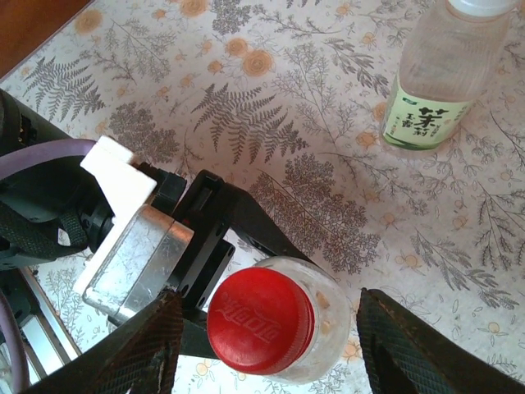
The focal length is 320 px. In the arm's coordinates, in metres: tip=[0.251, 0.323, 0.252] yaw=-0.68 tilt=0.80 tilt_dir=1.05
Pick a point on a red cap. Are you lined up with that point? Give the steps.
Red cap: pixel (261, 321)
Where the gripper would land if lowered vertically: (270, 307)
Gap right in the picture ≈ -0.002 m
Gap up in the picture ≈ -0.004 m
Picture right, in the arm's axes = (cos(yaw), sin(yaw)) = (cos(-0.68), sin(-0.68)) = (0.778, -0.629)
Picture up, in the arm's axes = (-sin(yaw), cos(yaw)) = (0.629, 0.778)
Move = gap right × picture right + gap up × picture up = -0.002 × (0.778, -0.629) + (-0.004) × (0.629, 0.778) = (-0.004, -0.002) m
Goal = tip + move = (0.251, 0.323) + (-0.004, -0.002) = (0.247, 0.321) m
Length of the move = √((-0.004)² + (-0.002)²) = 0.004 m
Lined up (within 0.02 m)? 0.004 < 0.02, so yes
